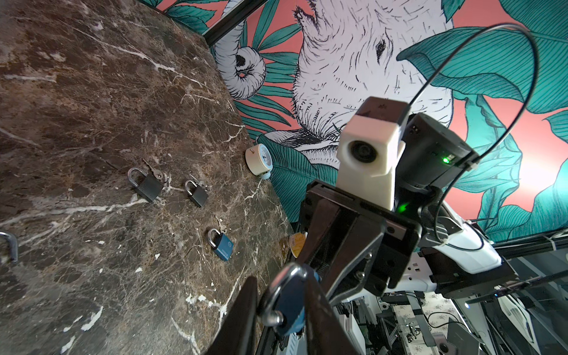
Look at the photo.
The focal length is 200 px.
left or right of the jaws: the smaller black padlock at (198,196)
Left.

left or right of the jaws: the big blue padlock at (222,244)
Left.

Estimate the camera's range to the big blue padlock at (222,244). A rough figure will do. Spell it out.
Thirty-eight centimetres.

